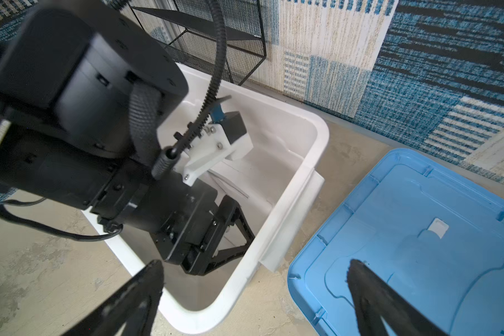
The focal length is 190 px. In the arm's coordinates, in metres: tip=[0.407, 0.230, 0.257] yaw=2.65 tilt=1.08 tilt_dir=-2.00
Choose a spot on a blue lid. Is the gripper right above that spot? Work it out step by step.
Blue lid: pixel (435, 233)
Spot straight below the gripper: (274, 296)
Gap right in the picture ≈ 0.254 m
Gap up in the picture ≈ 0.072 m
Picture right, in the arm's axes = (cos(yaw), sin(yaw)) = (cos(2.65), sin(2.65)) = (-0.882, 0.472)
Picture up, in the arm's axes = (-sin(yaw), cos(yaw)) = (-0.472, -0.882)
Move = gap right × picture right + gap up × picture up = 0.254 × (-0.882, 0.472) + 0.072 × (-0.472, -0.882) = (-0.258, 0.056) m
New position = tip + move = (0.407, 0.230) + (-0.258, 0.056) = (0.149, 0.286) m
Distance to move = √((-0.258)² + 0.056²) = 0.264 m
Lined up (within 0.02 m)? 0.264 ≥ 0.02, so no
